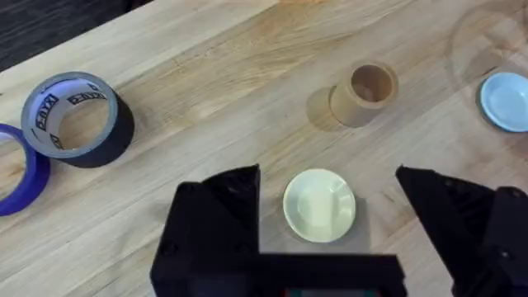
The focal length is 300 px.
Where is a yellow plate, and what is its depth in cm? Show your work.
Position in the image: (319, 200)
Edge pixels: (319, 169), (319, 242)
Apparent span = 242 − 169 = 73 px
Real span ≈ 7.8 cm
Distance = focal length × real span / apparent span = 300 × 7.8 / 73 = 32.1 cm
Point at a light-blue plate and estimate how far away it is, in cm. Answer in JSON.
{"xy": [505, 87], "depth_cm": 38.2}
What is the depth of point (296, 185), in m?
0.33
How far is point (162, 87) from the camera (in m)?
0.36
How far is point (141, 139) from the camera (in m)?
0.35
